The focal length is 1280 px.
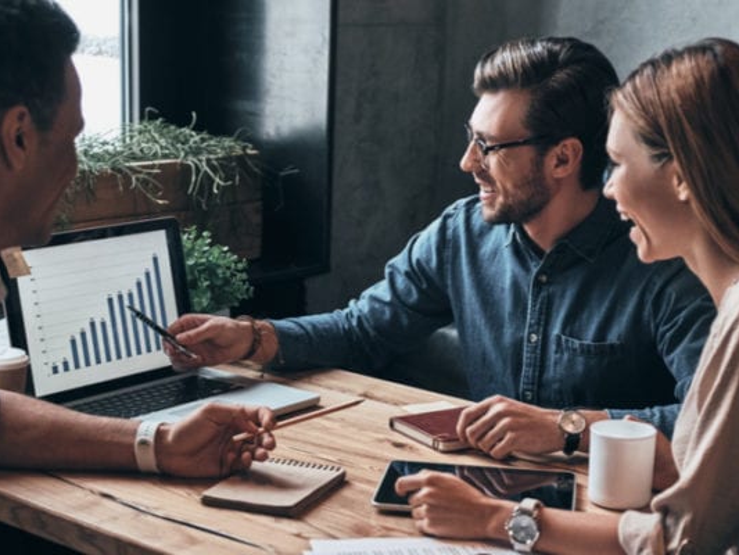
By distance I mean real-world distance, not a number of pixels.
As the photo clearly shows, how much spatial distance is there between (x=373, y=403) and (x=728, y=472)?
85 centimetres

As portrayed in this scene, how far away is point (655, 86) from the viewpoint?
159 centimetres

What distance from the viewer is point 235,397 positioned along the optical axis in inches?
85.4

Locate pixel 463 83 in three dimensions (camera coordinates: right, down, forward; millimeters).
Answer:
(261, -536, 3563)

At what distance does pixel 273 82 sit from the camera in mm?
3245

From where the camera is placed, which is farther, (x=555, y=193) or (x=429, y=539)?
(x=555, y=193)

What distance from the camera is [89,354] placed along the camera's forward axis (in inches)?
84.9

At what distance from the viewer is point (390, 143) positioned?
11.5 ft

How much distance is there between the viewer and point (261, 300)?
325 cm

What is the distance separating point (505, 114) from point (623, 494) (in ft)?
2.76

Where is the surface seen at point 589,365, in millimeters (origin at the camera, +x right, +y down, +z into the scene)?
(383, 153, 2241)

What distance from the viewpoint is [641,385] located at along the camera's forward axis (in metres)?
2.23

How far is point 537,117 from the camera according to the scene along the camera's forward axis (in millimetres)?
2318

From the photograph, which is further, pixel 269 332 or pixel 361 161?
pixel 361 161

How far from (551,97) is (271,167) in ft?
3.73

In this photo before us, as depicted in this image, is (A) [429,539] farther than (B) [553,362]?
No

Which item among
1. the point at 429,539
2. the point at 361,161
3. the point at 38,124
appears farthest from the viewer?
the point at 361,161

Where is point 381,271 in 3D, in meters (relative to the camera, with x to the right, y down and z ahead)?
(0.04, -0.02, 3.63)

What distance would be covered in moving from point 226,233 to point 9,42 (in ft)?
6.26

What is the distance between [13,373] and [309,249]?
4.52 feet

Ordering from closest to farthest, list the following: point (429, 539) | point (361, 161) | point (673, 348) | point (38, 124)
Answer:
point (38, 124) < point (429, 539) < point (673, 348) < point (361, 161)

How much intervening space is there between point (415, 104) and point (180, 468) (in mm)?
1935

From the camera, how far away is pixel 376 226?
11.7ft
